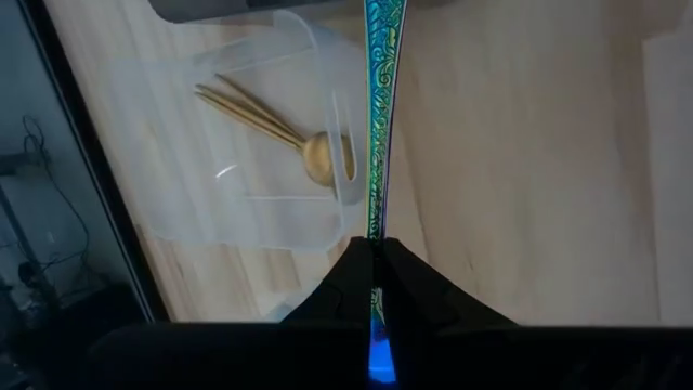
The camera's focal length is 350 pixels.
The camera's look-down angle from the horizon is 58 deg.
